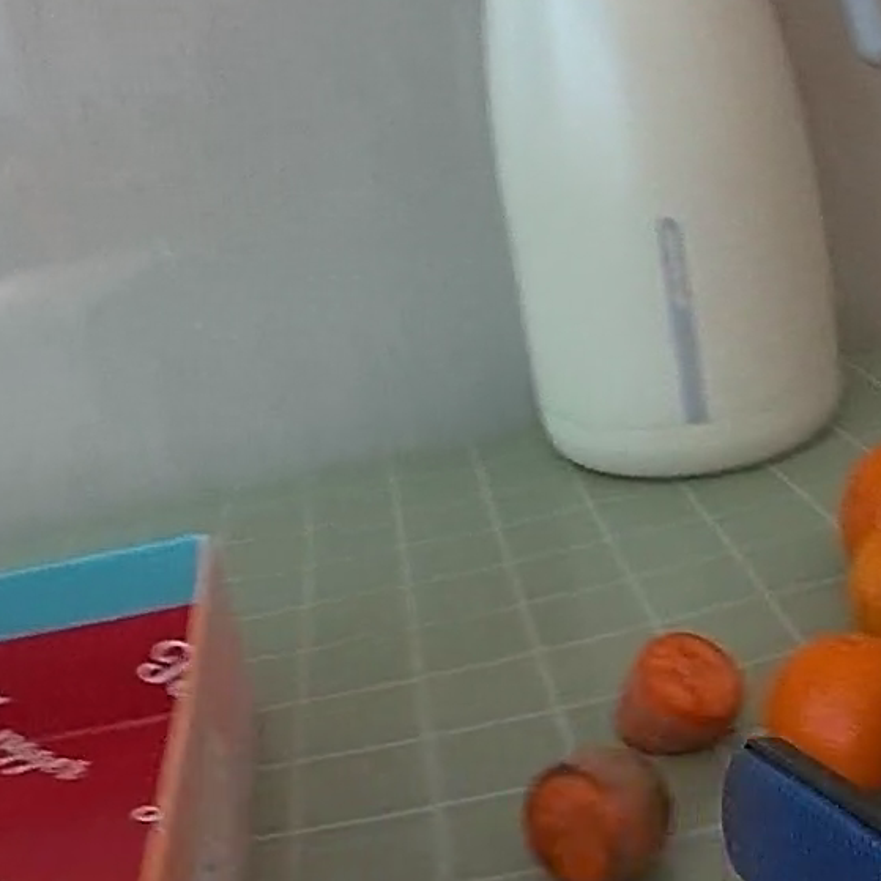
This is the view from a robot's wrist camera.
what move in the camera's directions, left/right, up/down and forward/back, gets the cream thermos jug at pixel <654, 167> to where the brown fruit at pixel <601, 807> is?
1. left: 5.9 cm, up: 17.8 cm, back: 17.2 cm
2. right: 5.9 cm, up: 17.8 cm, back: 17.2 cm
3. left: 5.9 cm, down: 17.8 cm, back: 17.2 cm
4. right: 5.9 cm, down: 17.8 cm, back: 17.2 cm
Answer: 3. left: 5.9 cm, down: 17.8 cm, back: 17.2 cm
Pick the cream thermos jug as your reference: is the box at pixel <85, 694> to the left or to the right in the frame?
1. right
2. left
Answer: 2. left
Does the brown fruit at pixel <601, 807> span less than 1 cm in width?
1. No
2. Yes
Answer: 1. No
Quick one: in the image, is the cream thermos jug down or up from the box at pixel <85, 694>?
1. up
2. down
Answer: 1. up
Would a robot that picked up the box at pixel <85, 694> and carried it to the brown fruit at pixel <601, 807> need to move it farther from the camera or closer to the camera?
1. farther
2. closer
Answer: 2. closer
